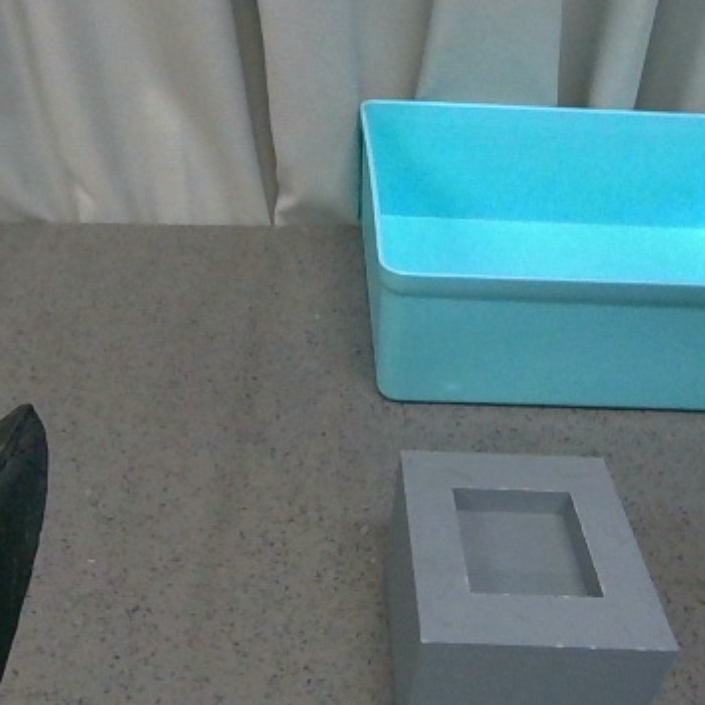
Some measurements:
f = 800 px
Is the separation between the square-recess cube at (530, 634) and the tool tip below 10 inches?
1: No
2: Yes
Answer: 2
